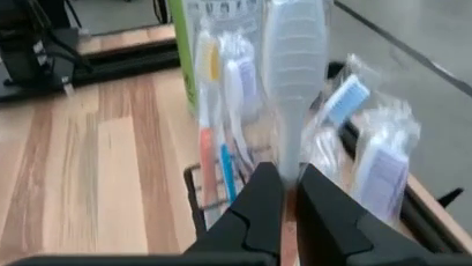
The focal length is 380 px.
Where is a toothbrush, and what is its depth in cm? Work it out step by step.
Location: (294, 32)
Edge pixels: (263, 76), (324, 76)
Apparent span = 324 - 263 = 61 px
Actual span: about 1.4 cm
Depth = focal length * actual span / apparent span = 380 * 1.4 / 61 = 8.7 cm
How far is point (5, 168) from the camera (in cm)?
42.5
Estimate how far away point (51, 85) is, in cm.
53.4
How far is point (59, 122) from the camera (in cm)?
49.2
